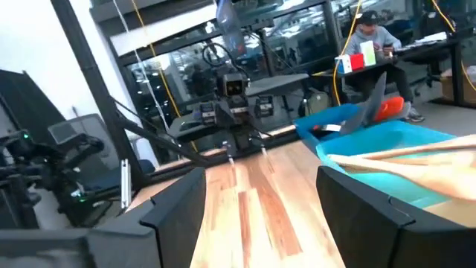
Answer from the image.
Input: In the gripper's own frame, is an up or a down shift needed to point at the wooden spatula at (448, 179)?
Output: Down.
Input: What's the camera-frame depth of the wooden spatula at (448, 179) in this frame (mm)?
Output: About 270 mm.
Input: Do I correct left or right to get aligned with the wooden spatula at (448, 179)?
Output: Right.
